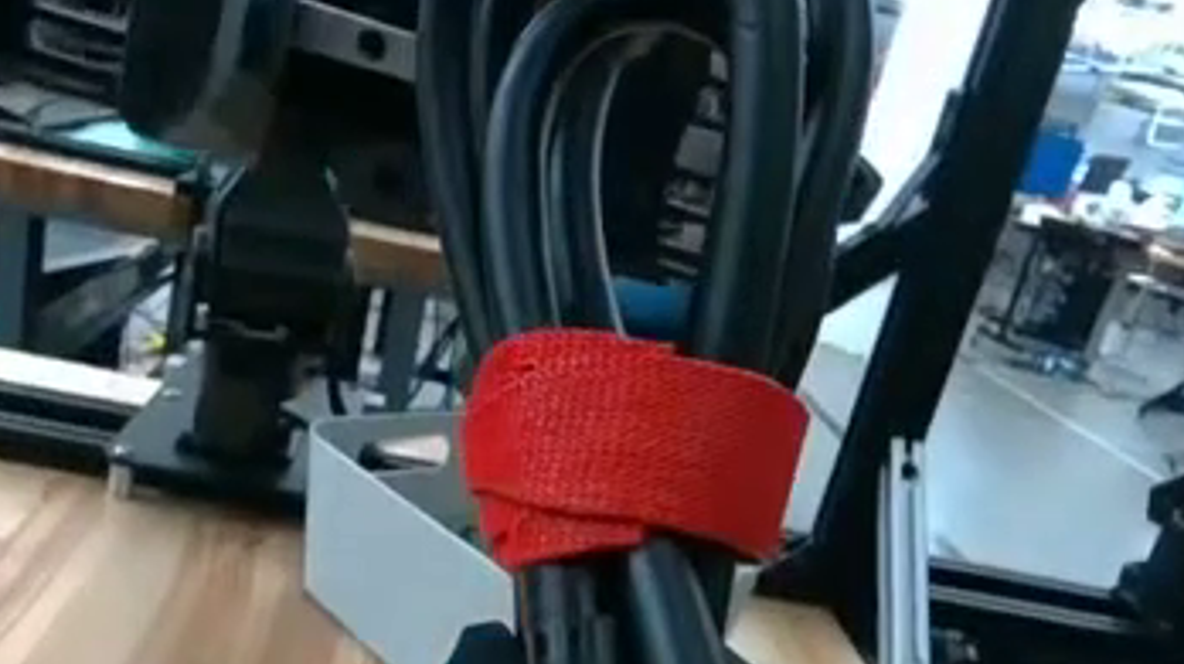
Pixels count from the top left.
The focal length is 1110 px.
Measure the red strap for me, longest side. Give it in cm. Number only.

2.7

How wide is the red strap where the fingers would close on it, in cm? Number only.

1.6

